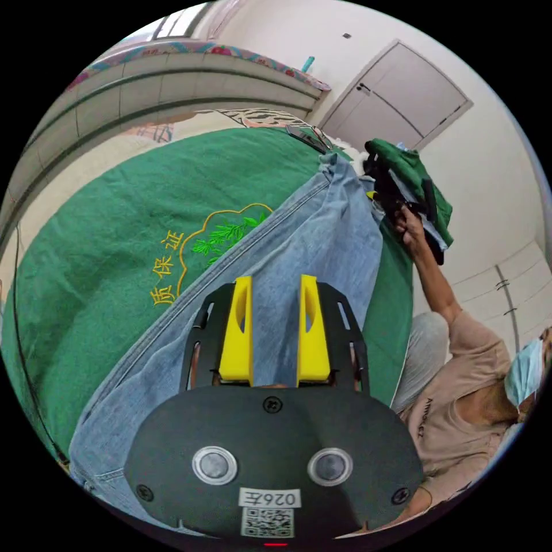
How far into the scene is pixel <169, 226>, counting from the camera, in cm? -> approx. 22.4 centimetres
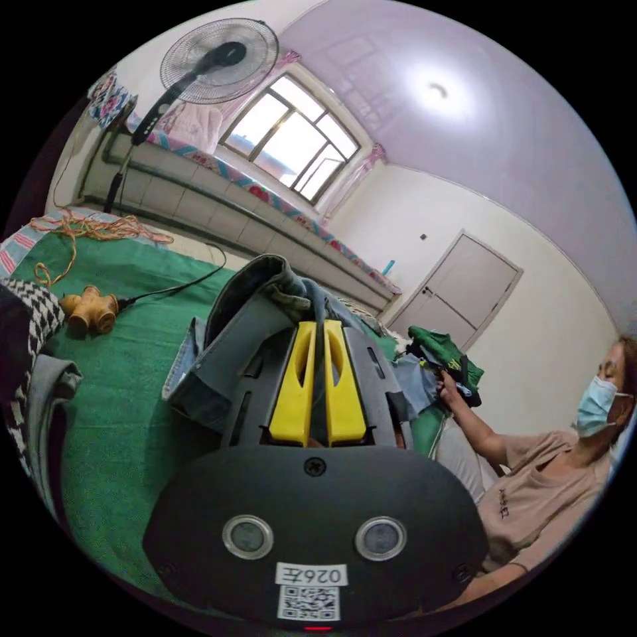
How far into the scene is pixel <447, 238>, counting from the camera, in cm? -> approx. 264.1 centimetres
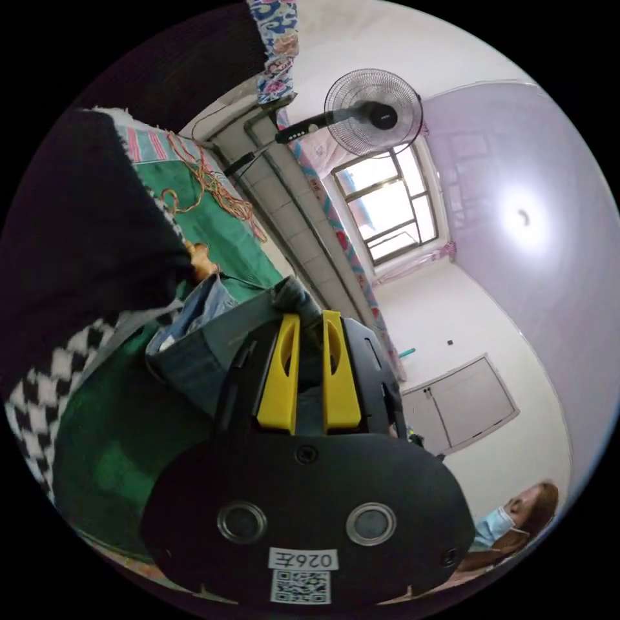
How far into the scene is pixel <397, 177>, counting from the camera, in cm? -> approx. 283.2 centimetres
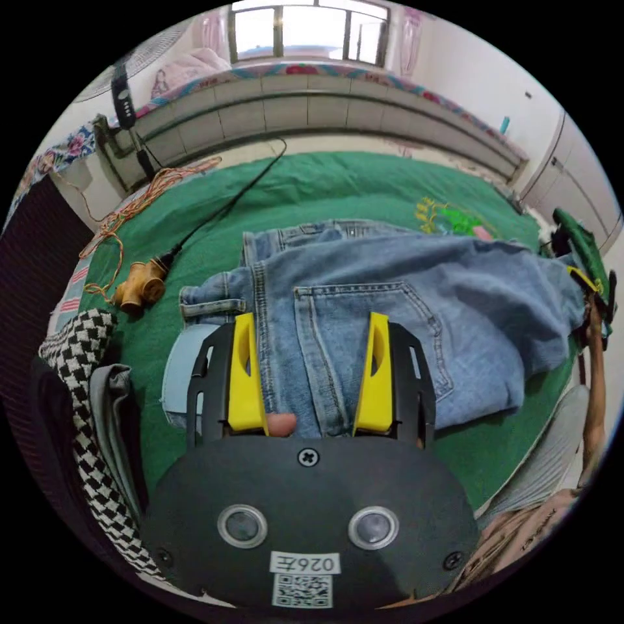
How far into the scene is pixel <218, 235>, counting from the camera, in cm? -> approx. 30.1 centimetres
